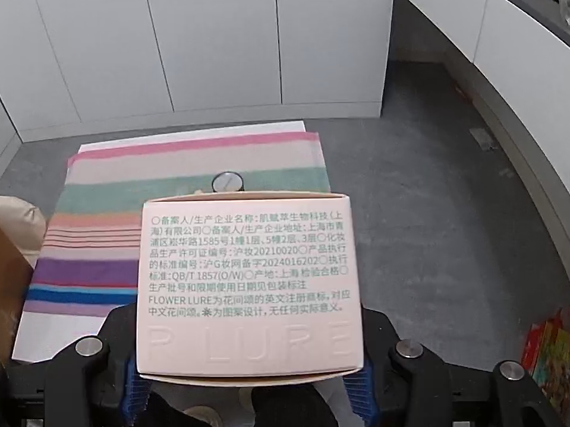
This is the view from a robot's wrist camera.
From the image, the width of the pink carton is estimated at 5.0 centimeters.
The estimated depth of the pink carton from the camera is 7.9 centimeters.
